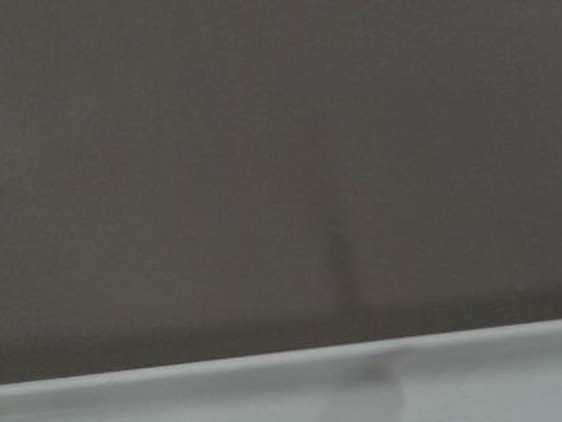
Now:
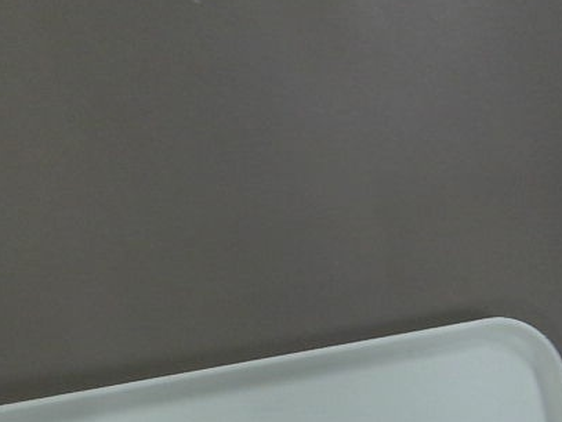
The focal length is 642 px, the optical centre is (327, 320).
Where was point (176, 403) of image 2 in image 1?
[268, 400]
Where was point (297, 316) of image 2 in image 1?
[481, 266]
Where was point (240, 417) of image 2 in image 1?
out of view
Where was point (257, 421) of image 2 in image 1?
out of view
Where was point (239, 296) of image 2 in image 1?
[384, 227]
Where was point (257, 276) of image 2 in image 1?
[416, 193]
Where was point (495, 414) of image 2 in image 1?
out of view
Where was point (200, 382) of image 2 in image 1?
[310, 369]
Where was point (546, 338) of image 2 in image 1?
out of view
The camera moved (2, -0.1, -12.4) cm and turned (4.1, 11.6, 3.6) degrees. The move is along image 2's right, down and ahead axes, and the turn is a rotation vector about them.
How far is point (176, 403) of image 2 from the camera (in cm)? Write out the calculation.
In image 1: (268, 400)
Lens distortion: small
With the camera's turn undone = (268, 400) rotated by (-4.1, -11.6, -3.6) degrees = (138, 459)
Shift in y = 459 - 403 = 56 px
Pixels from centre = 459 - 320 = 139 px
Depth = (focal length * move down - pixels from centre * move ahead) / shift = (642 * (-0.1) - 139 * (-12.4)) / 56 = (-64.2 - (-1723.6)) / 56 = 1659.4 / 56 = 29.6 cm
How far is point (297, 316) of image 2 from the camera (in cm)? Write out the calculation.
In image 1: (481, 266)
Lens distortion: small
With the camera's turn undone = (481, 266) rotated by (-4.1, -11.6, -3.6) degrees = (346, 308)
Shift in x = 346 - 297 = 49 px
Pixels from centre = 346 - 327 = 19 px
Depth = (focal length * move right - pixels from centre * move ahead) / shift = (642 * 2 - 19 * (-12.4)) / 49 = (1284 - (-235.6)) / 49 = 1519.6 / 49 = 31.0 cm
